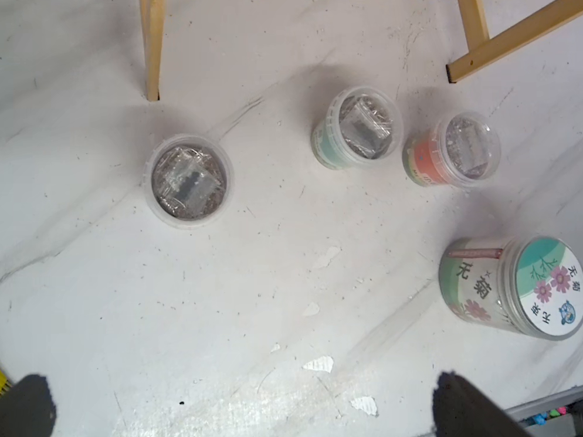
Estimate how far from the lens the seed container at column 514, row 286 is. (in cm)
Around 32.9 centimetres
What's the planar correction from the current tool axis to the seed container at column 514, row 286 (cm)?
Right: 22.2 centimetres, then down: 13.9 centimetres
